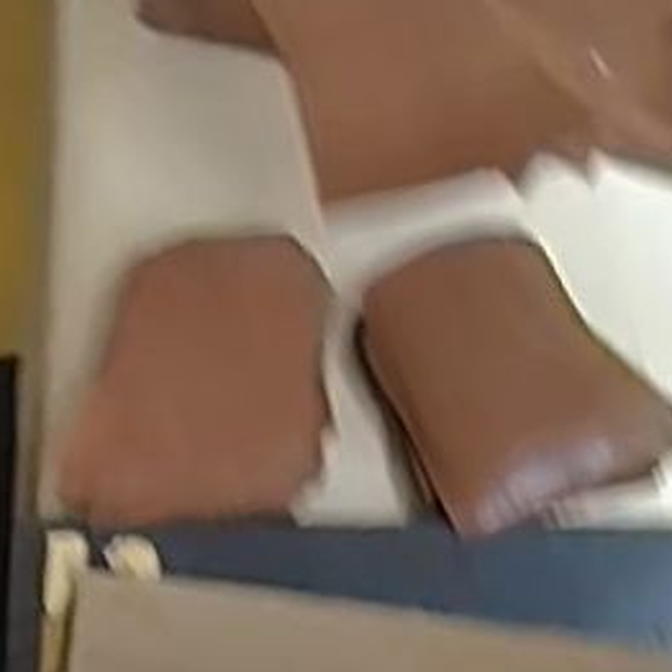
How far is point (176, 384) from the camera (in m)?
0.418
